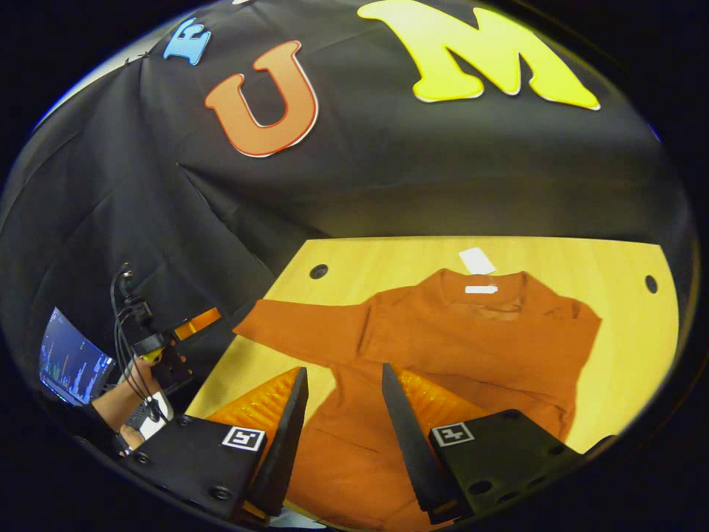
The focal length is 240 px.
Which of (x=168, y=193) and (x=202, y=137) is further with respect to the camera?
(x=168, y=193)

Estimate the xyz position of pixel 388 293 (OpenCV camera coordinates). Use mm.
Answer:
(69, 64, 480)

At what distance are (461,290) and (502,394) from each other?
0.231 m

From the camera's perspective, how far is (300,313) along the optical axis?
53.6 cm

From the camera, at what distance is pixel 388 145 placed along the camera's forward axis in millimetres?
398

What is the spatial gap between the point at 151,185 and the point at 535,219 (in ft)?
3.225

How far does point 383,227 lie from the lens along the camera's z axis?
604 millimetres

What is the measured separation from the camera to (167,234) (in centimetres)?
55.3

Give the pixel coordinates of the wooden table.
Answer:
(628, 325)

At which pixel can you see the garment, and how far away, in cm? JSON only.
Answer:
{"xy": [459, 340], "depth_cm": 33.1}

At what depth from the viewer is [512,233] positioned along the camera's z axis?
455 mm

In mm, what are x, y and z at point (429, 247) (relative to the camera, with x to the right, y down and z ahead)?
(183, -50, 558)

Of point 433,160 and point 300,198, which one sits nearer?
point 433,160

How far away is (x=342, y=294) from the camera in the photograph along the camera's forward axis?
543mm

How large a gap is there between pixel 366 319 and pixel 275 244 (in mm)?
516

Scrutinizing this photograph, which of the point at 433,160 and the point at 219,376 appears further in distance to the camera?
the point at 219,376

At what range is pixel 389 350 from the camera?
0.375 metres

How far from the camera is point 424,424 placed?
2.95 inches

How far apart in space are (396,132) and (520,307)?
41.2cm
